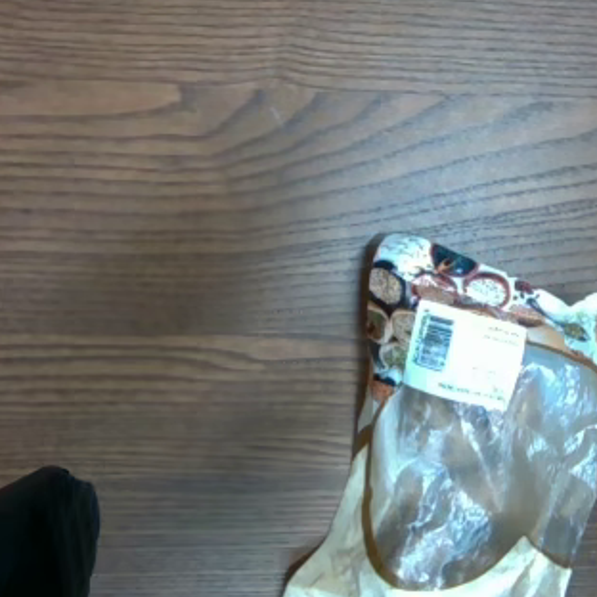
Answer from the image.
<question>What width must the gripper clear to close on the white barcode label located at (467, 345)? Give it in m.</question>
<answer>It's about 0.048 meters across.</answer>
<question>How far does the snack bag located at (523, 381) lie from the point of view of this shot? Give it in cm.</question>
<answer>The depth is 27.2 centimeters.</answer>
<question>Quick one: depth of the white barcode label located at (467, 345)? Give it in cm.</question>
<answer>Around 27.1 centimeters.</answer>
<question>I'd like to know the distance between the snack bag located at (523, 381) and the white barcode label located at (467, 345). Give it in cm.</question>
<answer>About 2.9 centimeters, straight-line.</answer>
